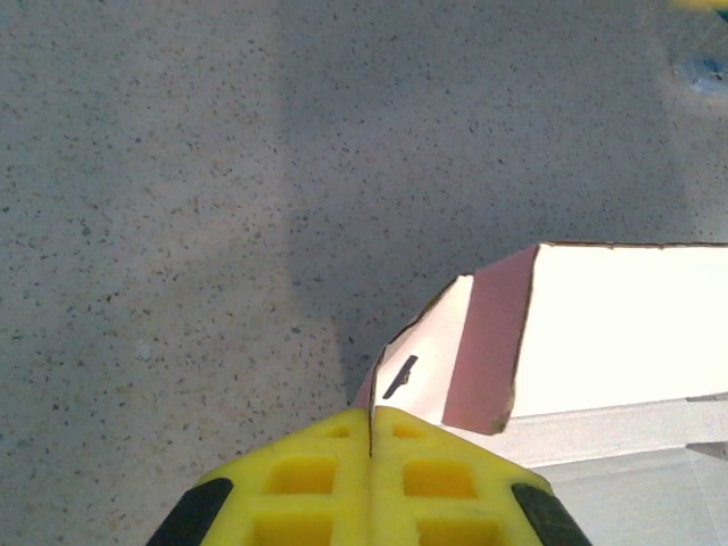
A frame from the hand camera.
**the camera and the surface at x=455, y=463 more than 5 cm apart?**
Yes

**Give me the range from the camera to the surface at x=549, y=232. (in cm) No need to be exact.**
About 30 cm.

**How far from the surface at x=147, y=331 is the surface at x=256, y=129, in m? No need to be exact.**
Close to 0.14 m.

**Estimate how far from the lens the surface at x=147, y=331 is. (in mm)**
212 mm or so.

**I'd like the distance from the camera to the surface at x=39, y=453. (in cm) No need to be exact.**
It's roughly 18 cm from the lens.

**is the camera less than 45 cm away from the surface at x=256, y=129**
Yes

